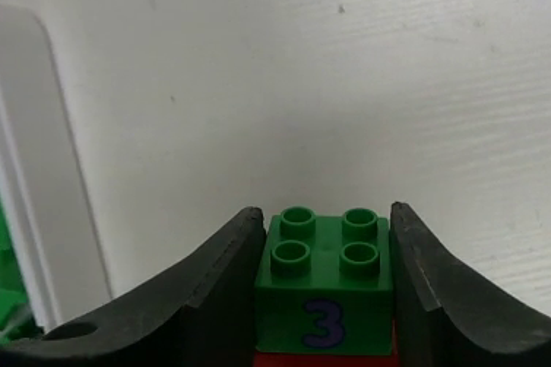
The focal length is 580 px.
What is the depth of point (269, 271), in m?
0.127
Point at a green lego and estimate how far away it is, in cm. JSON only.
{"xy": [323, 288], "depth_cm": 12.1}
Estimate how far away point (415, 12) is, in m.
0.255
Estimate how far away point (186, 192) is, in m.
0.272
